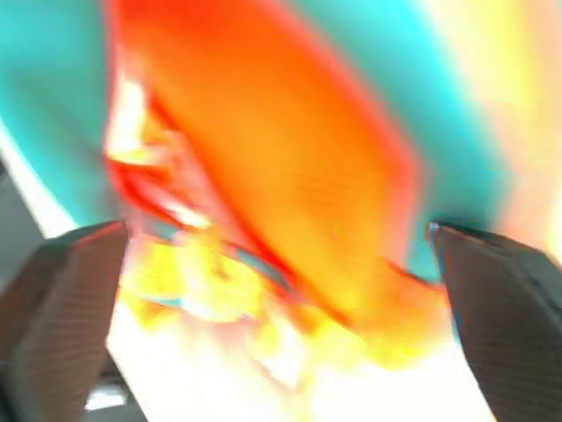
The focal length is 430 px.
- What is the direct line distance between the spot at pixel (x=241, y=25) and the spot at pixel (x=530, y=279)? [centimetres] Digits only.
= 7.8
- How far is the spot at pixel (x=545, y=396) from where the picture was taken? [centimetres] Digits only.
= 6.6
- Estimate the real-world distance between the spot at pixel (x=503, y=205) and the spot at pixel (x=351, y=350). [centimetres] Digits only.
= 6.6
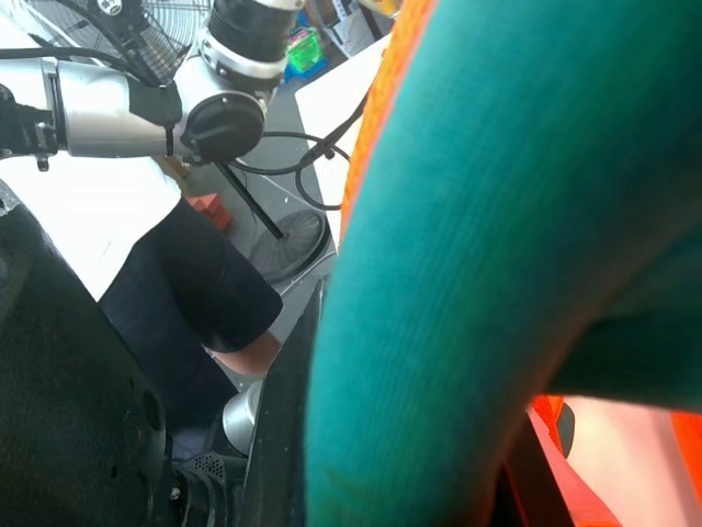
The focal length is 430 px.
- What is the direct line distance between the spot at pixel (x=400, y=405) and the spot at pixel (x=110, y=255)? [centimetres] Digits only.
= 63.6
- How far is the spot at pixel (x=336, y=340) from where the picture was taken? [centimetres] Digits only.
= 6.6
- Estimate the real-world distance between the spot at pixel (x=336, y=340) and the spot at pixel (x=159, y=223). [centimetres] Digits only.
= 66.6
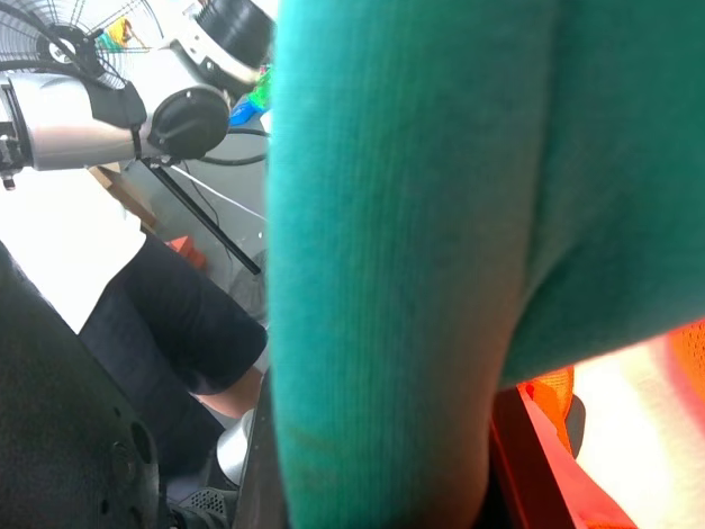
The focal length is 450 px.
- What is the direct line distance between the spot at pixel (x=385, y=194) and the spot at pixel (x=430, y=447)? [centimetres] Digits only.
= 3.5
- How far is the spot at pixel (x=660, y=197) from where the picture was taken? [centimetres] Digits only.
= 6.4
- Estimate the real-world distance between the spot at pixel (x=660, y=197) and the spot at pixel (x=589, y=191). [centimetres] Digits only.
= 1.0
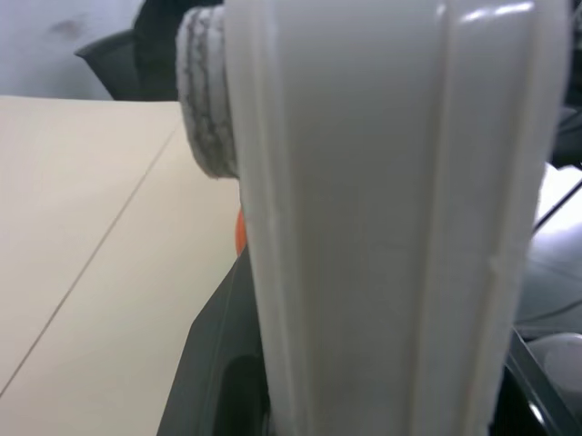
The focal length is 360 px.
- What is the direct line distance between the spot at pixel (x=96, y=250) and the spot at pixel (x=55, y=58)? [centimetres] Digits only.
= 72.1
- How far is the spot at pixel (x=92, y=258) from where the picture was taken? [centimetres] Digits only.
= 37.8
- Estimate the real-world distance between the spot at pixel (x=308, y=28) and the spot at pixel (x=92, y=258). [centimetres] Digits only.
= 40.0
